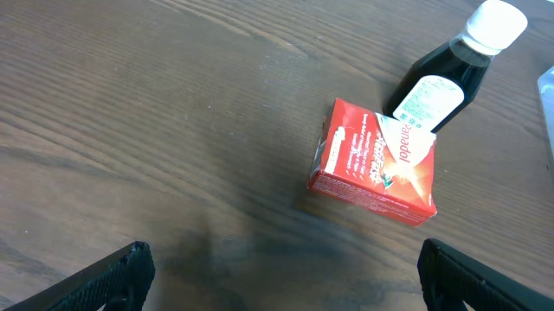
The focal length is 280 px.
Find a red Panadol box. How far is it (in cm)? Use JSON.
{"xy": [372, 168], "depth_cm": 19.5}
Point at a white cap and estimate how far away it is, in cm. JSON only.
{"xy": [497, 22], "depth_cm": 17.4}
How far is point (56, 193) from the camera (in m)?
0.179
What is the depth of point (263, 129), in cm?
23.3
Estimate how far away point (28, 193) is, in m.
0.176
